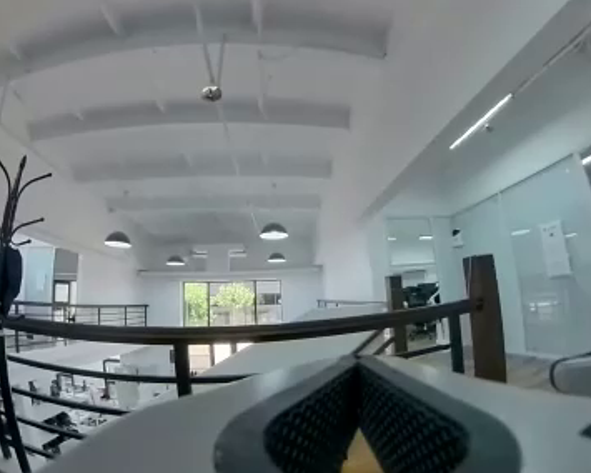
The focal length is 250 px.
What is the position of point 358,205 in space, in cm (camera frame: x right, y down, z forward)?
(88.4, -43.9, 347.1)

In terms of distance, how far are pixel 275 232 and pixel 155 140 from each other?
9.048 ft

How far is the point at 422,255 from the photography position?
446.7cm

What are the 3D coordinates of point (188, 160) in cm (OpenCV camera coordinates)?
(-215.7, -147.7, 493.9)

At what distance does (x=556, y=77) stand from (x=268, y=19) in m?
3.13

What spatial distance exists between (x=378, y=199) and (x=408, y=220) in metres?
1.97

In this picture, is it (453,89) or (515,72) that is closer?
(515,72)

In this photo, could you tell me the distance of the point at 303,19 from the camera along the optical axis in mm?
2155

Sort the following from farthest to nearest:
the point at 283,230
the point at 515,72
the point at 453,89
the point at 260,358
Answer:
the point at 283,230 → the point at 260,358 → the point at 453,89 → the point at 515,72

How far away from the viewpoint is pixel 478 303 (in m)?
1.25

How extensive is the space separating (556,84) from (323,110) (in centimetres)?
313.4

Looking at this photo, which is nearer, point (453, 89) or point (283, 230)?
point (453, 89)

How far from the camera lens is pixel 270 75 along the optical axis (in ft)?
9.88

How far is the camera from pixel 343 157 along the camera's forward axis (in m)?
4.26

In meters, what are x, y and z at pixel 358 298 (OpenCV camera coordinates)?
(1.118, 1.150, 4.411)

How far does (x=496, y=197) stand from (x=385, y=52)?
8.510 feet

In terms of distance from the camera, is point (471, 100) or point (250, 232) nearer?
point (471, 100)

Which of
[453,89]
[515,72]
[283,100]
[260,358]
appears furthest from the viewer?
[283,100]

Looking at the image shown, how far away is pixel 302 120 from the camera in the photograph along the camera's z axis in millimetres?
3729

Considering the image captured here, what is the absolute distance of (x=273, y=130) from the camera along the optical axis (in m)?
4.11

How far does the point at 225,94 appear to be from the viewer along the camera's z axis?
10.996 ft

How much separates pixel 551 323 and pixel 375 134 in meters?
3.33

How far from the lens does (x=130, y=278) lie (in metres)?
7.23
